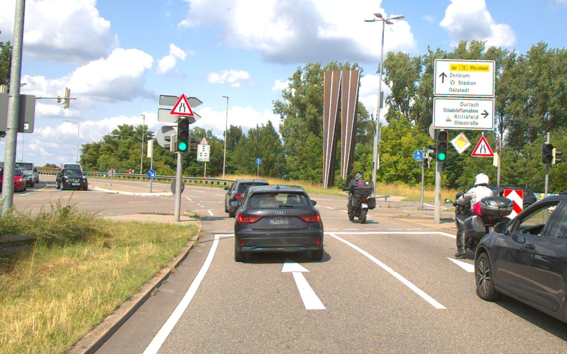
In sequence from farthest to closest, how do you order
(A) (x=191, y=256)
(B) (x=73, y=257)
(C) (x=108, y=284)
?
1. (A) (x=191, y=256)
2. (B) (x=73, y=257)
3. (C) (x=108, y=284)

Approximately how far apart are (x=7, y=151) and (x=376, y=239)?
904 cm

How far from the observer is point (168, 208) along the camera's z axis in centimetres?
2813

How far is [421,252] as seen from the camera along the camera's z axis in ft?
43.1

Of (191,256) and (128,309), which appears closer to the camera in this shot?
(128,309)

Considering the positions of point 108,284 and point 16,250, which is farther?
point 16,250

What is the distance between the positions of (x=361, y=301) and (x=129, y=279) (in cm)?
325

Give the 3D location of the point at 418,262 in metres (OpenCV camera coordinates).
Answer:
(2.54, 1.54, 11.44)

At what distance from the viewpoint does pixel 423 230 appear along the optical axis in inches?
728

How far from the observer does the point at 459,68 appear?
22.5m

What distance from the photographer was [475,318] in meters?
6.88

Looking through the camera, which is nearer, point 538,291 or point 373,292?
point 538,291

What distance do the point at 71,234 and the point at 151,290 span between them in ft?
13.7

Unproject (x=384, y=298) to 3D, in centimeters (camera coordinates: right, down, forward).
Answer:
(134, 153, 806)

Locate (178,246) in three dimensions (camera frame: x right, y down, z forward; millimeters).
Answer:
(-2243, 1414, 13150)

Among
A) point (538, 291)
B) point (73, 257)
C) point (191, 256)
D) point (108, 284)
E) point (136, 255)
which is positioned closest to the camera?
point (538, 291)

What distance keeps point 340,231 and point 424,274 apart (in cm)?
808

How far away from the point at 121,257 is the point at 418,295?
505 centimetres

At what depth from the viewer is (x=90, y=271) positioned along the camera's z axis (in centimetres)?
907

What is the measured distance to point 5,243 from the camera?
9.19 m

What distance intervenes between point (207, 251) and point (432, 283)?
565 cm

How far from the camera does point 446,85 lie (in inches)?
888

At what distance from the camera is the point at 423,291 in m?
8.49
